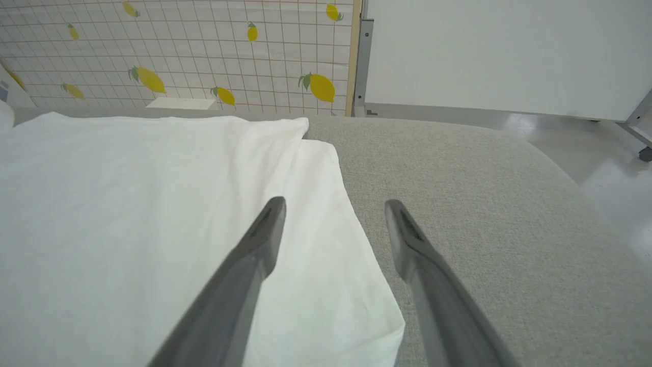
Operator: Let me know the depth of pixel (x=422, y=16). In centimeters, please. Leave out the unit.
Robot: 81
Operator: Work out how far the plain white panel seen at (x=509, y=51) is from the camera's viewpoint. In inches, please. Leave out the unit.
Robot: 34
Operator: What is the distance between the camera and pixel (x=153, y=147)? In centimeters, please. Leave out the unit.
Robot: 27
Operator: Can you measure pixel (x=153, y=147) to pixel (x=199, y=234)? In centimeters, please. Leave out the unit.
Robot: 15
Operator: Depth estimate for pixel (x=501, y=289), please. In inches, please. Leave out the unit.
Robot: 7
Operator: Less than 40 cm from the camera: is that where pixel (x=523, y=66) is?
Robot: Nope
